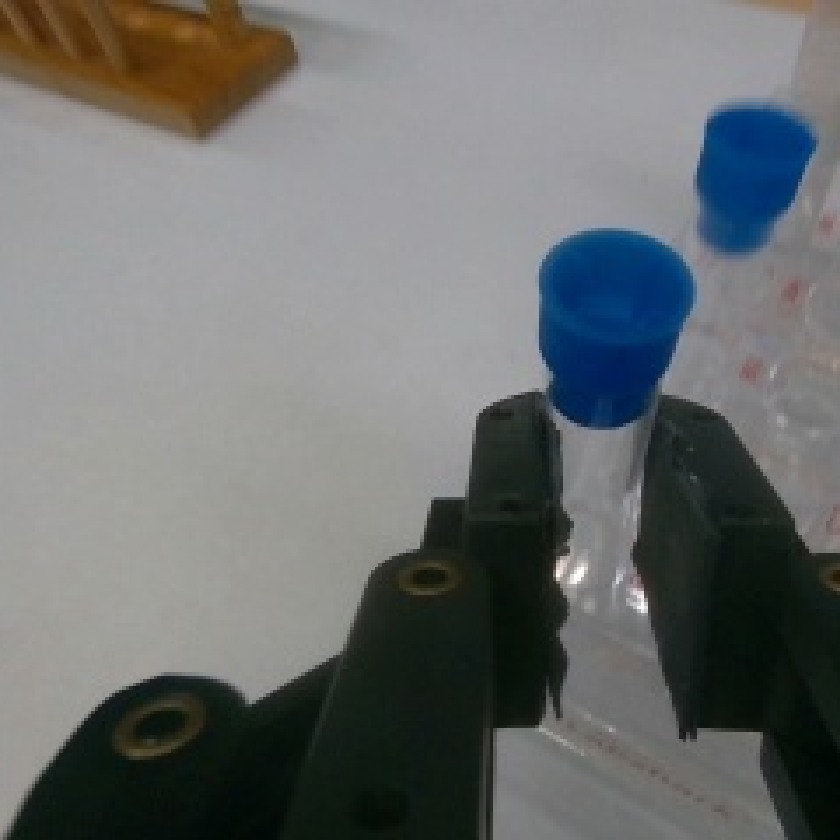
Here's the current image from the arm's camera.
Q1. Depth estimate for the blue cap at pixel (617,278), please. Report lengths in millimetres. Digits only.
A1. 71

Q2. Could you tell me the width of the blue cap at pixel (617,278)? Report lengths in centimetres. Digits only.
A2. 1.2

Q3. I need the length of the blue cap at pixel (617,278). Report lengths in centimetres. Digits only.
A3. 1.9

